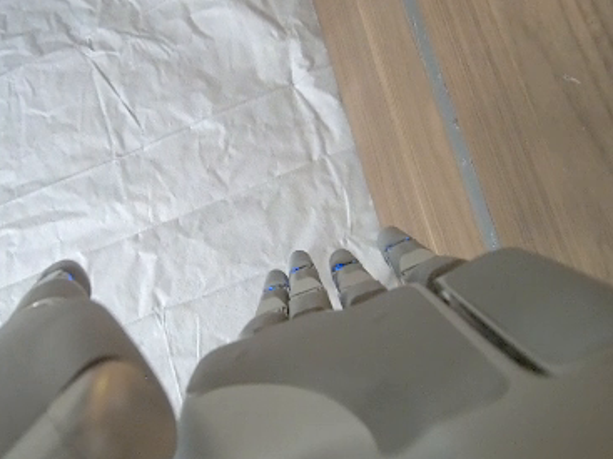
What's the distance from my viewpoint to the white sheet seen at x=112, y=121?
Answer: 54.2cm
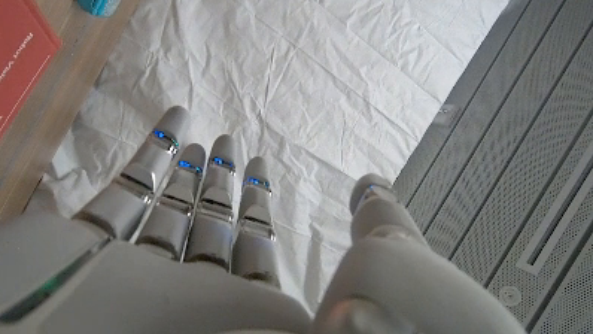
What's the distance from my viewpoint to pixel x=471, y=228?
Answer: 162.3cm
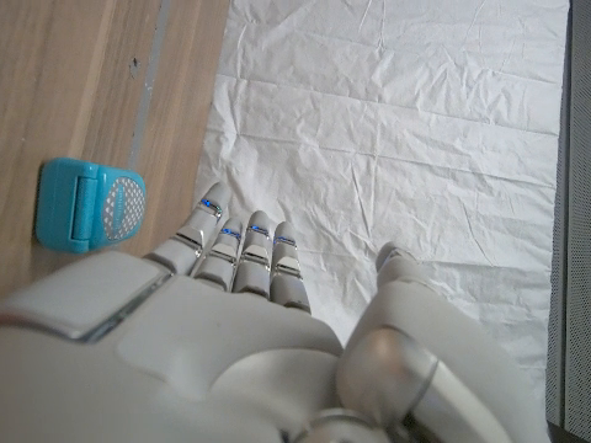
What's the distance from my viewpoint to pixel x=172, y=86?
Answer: 32.9cm
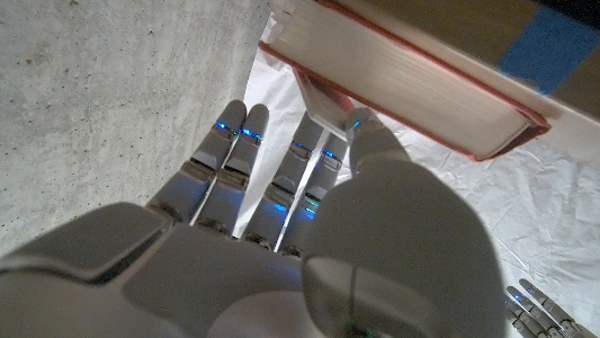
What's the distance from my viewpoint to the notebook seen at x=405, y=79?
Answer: 15.4cm
